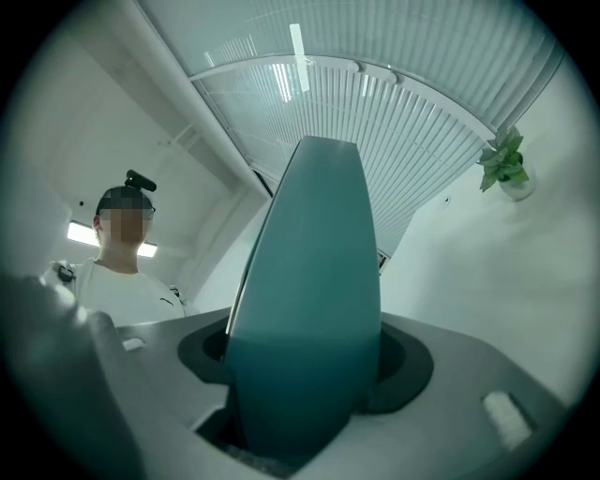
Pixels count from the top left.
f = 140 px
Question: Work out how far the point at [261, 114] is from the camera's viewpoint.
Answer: That's 0.625 meters.

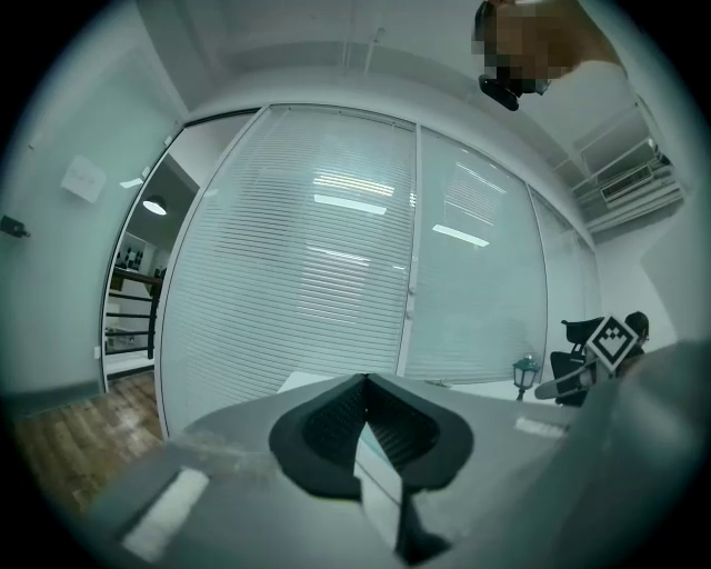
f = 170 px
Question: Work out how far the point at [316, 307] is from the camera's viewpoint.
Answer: That's 0.604 meters.

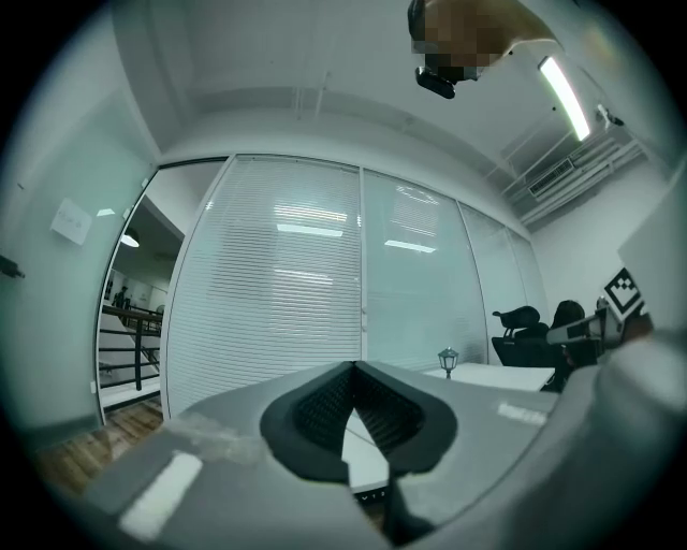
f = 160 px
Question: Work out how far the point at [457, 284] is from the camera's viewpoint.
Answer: That's 1.105 meters.

